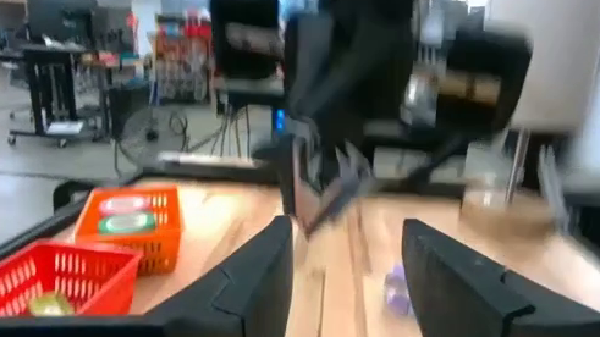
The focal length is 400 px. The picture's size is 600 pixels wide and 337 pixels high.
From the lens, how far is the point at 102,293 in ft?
1.194

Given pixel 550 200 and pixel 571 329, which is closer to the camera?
pixel 571 329

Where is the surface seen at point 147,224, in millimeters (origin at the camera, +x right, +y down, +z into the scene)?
(-199, 73, 524)

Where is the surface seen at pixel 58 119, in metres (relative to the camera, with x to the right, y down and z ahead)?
(-2.214, -0.453, 3.669)

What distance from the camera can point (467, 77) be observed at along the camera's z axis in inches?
8.19

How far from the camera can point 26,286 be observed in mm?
416

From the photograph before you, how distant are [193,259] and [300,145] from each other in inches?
15.38

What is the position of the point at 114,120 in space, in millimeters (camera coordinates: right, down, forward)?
(-1655, -431, 3572)

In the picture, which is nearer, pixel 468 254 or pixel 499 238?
pixel 468 254

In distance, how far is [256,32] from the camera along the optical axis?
0.791 ft

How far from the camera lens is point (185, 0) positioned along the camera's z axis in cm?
435.2

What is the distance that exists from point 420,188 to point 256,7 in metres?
0.684

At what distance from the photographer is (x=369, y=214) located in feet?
2.364

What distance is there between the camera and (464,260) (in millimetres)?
77

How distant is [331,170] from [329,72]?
0.181 feet

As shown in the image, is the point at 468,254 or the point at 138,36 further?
the point at 138,36

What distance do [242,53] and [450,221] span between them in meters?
0.586

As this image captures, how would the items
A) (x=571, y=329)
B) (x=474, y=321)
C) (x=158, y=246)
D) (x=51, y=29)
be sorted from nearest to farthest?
1. (x=571, y=329)
2. (x=474, y=321)
3. (x=158, y=246)
4. (x=51, y=29)

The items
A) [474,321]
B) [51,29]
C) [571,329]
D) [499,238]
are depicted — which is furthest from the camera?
[51,29]

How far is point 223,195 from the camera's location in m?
0.774

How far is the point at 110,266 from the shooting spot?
1.409ft

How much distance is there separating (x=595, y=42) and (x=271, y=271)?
2.269 ft

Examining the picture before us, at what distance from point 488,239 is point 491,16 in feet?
1.201
